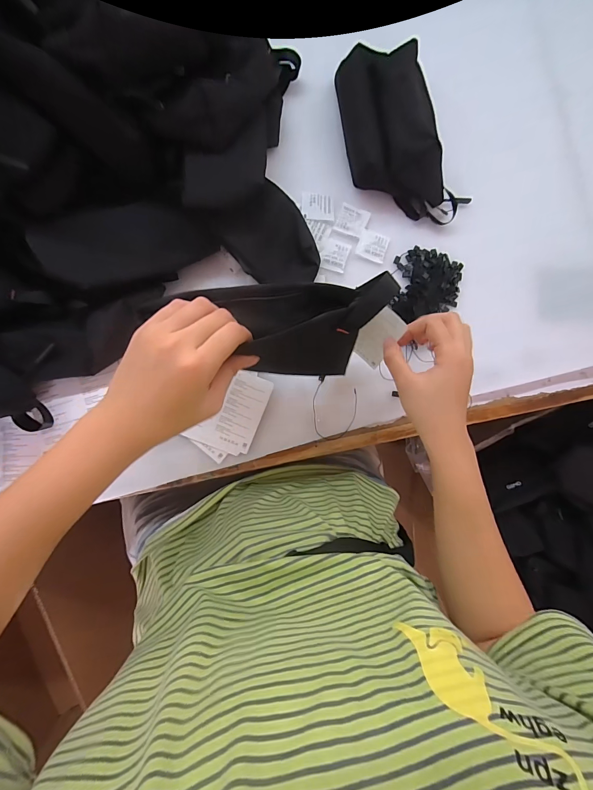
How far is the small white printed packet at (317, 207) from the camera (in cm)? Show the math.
Opposite edges: (300, 207), (333, 207)
Actual span ≈ 4.2 cm
Span in the image = 333 - 300 = 33 px
Focal length ≈ 340 px
Distance from the camera = focal length · actual span / span in the image = 340 · 4.2 / 33 = 43.3 cm
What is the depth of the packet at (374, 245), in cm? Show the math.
Opposite edges: (358, 241), (386, 252)
Actual span ≈ 3.9 cm
Span in the image = √((386 - 358)² + (252 - 241)²) = 30 px
Distance from the camera = focal length · actual span / span in the image = 340 · 3.9 / 30 = 44.2 cm
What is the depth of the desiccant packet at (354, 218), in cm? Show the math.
Opposite edges: (336, 215), (366, 227)
Actual span ≈ 4.2 cm
Span in the image = √((366 - 336)² + (227 - 215)²) = 32 px
Distance from the camera = focal length · actual span / span in the image = 340 · 4.2 / 32 = 44.6 cm
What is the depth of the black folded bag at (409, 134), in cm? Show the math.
Opposite edges: (359, 42), (420, 219)
Actual span ≈ 23.1 cm
Span in the image = √((420 - 359)² + (219 - 42)²) = 187 px
Distance from the camera = focal length · actual span / span in the image = 340 · 23.1 / 187 = 42.0 cm
